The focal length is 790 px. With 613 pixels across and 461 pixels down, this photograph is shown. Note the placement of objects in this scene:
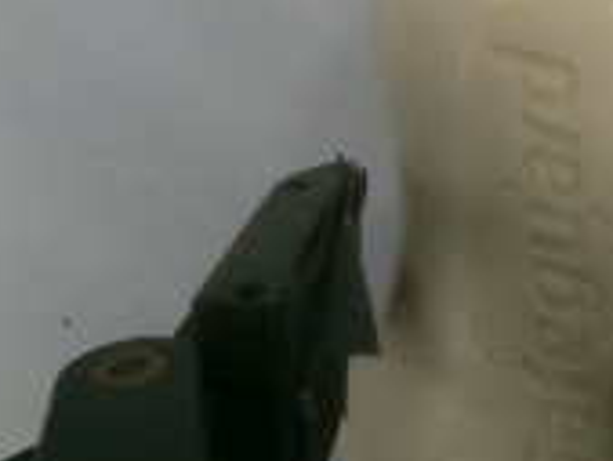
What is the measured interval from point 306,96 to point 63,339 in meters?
0.062

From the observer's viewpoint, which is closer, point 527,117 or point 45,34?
point 527,117

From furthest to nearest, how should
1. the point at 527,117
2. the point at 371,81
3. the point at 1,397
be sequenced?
the point at 1,397 → the point at 371,81 → the point at 527,117

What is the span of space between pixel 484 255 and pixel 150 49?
0.226 ft

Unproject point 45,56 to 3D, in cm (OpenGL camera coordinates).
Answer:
(-4.0, 2.8, -13.2)

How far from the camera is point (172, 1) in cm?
12.5

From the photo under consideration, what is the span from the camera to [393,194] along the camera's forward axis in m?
0.117

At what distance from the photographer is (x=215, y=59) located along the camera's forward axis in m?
0.126

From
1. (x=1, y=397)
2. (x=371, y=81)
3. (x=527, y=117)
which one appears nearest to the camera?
(x=527, y=117)

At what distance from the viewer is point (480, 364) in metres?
0.087

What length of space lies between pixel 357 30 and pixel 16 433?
3.81 inches

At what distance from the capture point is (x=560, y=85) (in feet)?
0.247

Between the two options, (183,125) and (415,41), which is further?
(183,125)

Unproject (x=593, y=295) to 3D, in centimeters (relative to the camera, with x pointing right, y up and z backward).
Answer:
(3.1, -0.7, -8.1)

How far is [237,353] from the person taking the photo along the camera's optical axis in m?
0.072

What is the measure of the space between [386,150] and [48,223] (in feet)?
0.191

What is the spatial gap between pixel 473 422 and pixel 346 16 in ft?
0.208

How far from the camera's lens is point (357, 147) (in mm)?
126

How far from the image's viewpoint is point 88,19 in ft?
0.422

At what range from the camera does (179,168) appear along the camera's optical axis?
5.27 inches

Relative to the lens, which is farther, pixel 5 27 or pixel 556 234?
pixel 5 27

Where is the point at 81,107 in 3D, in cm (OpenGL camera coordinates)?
(-3.5, 2.0, -13.4)

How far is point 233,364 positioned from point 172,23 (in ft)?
0.231
